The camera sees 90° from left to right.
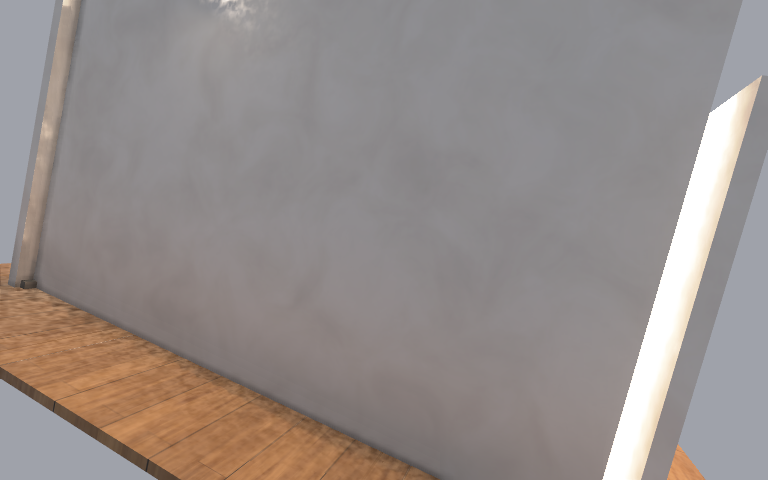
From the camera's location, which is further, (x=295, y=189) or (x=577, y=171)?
(x=295, y=189)

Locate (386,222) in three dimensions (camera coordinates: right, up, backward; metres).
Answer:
(0.012, 0.082, -1.798)

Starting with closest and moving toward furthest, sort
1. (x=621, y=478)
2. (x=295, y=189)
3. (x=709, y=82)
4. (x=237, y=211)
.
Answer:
1. (x=709, y=82)
2. (x=621, y=478)
3. (x=295, y=189)
4. (x=237, y=211)

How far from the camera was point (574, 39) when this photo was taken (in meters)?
1.53

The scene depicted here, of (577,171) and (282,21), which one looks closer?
(577,171)

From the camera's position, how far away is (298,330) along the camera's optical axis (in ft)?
6.42

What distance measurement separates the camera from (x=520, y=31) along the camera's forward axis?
5.259ft

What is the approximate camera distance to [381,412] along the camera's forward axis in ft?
5.88

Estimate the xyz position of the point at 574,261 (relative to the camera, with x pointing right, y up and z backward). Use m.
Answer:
(0.753, -0.085, -1.519)

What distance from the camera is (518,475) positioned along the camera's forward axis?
5.182ft

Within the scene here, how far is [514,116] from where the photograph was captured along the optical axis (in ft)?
5.27

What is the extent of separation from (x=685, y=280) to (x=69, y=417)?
8.113ft

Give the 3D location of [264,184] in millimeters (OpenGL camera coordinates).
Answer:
(-635, 295, -2042)

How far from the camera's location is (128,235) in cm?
239.4

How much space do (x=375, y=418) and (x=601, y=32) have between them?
1.90m

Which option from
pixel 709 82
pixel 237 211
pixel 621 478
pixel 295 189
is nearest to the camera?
pixel 709 82

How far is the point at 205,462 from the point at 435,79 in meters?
1.84

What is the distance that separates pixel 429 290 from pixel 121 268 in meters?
1.98

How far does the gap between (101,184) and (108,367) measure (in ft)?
4.01

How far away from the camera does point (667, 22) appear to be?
4.669 ft

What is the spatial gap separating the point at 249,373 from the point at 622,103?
2.13 m

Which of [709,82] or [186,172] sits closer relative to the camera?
[709,82]

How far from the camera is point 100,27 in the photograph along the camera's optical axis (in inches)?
98.95
